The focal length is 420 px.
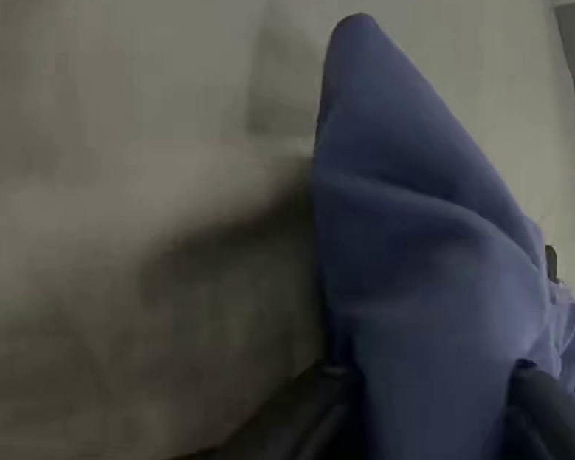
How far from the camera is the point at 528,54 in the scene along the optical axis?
1.414 ft

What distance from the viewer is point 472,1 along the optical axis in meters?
0.249

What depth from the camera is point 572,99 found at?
0.820 metres

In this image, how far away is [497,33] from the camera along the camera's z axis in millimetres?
309

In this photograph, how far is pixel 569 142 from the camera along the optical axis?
673 mm

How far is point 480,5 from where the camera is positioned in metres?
0.271

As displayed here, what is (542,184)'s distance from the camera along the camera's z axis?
0.447 meters

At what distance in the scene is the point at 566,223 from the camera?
617 millimetres
